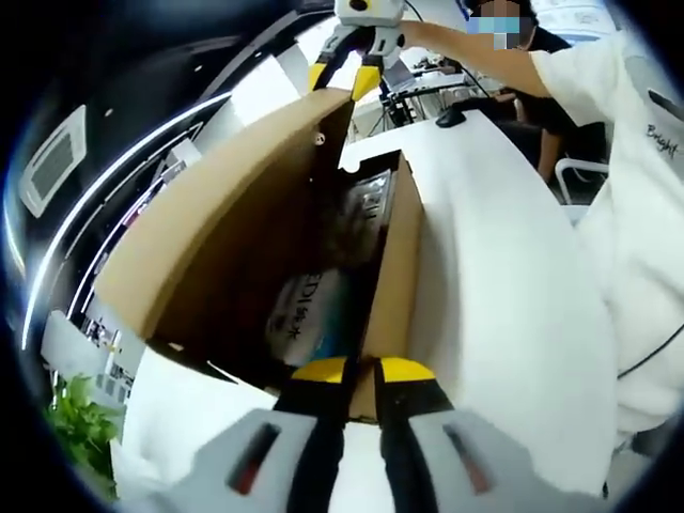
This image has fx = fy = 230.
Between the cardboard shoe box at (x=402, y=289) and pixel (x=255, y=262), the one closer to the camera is the cardboard shoe box at (x=402, y=289).
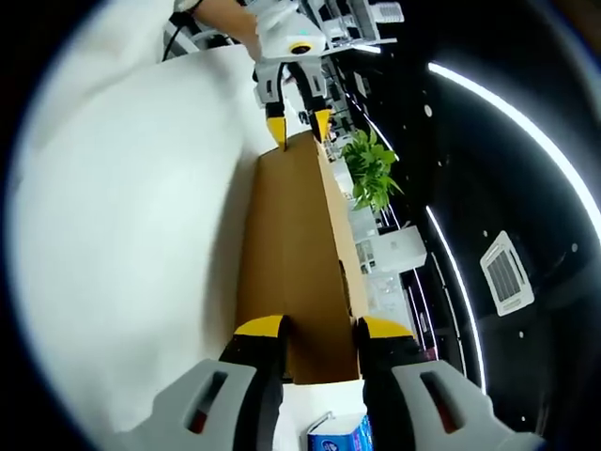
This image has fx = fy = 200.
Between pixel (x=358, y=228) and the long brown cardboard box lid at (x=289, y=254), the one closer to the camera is the long brown cardboard box lid at (x=289, y=254).
